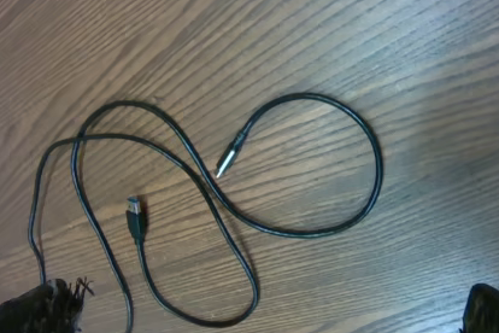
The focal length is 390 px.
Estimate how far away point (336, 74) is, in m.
0.277
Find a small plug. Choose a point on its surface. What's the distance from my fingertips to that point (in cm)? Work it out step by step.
Where the fingertips would meet: at (275, 302), depth ≈ 9.5 cm
Small plug: at (136, 215), depth ≈ 35.8 cm
Forward = object depth - fingertip depth = 35.8 - 9.5 = 26.3 cm
Right of the fingertips ≈ -12.7 cm
Down from the fingertips ≈ 1.7 cm
Total distance = sqrt(forward^2 + right^2 + down^2) = sqrt(26.3^2 + (-12.7)^2 + 1.7^2) = 29.3 cm
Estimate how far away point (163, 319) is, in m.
0.386
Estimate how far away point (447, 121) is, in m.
0.258
